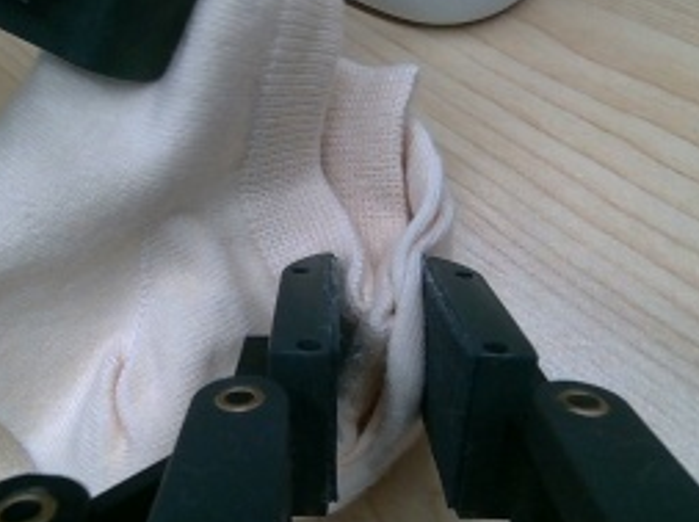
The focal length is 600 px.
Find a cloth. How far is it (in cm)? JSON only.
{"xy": [70, 280], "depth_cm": 9.1}
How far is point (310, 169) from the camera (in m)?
0.101
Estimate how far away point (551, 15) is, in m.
0.162
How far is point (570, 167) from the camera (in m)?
0.136
